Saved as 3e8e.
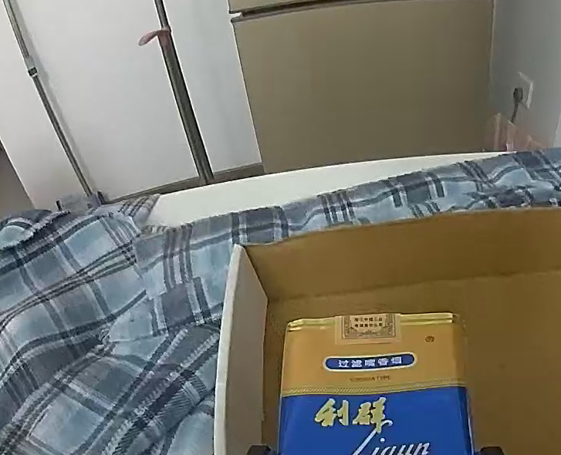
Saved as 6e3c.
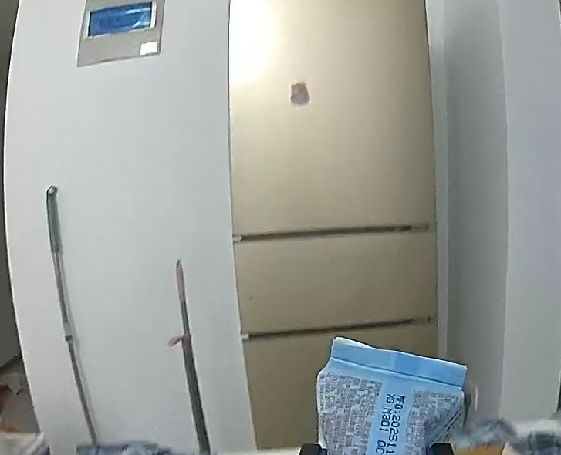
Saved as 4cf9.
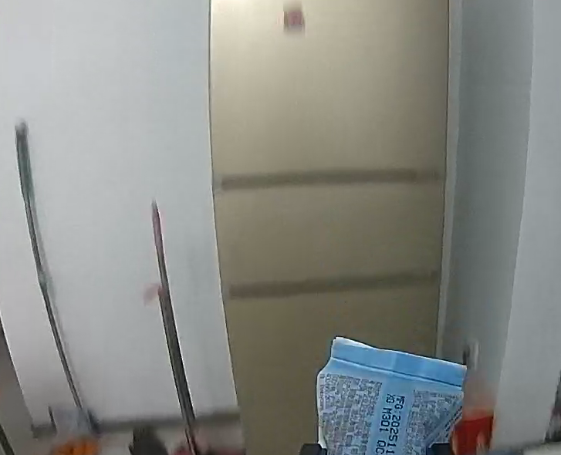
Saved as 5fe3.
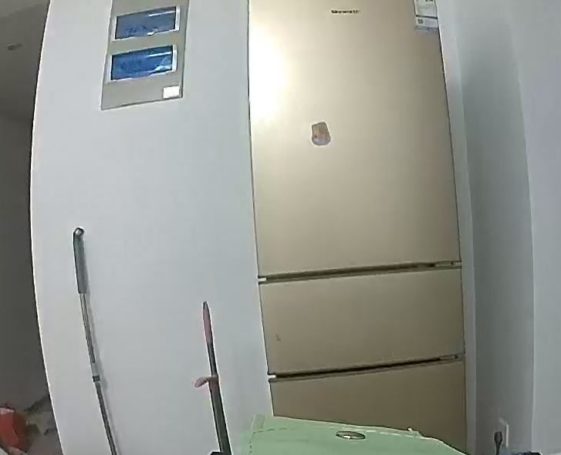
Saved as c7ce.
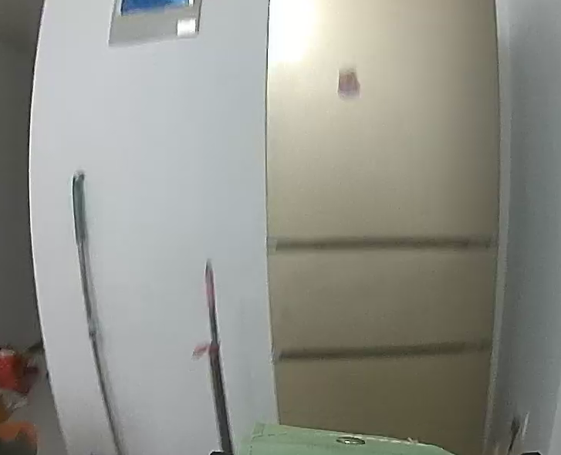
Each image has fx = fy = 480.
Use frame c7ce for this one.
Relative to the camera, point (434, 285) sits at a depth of 1013 mm.
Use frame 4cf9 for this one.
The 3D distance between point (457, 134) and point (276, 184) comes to 832 mm.
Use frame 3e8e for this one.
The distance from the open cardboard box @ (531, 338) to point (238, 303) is 133 mm.
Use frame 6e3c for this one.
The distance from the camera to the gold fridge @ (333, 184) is 1179 mm.
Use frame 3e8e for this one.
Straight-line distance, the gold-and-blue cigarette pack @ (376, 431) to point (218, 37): 1421 mm.
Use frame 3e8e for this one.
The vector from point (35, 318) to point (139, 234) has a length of 89 mm.
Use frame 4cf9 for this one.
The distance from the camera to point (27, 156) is 1460 mm.
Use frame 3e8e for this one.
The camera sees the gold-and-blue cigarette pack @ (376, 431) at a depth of 110 mm.
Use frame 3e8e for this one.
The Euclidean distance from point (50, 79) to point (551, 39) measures 1468 mm.
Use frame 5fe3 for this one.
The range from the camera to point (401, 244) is 1168 mm.
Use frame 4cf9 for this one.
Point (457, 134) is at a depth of 1544 mm.
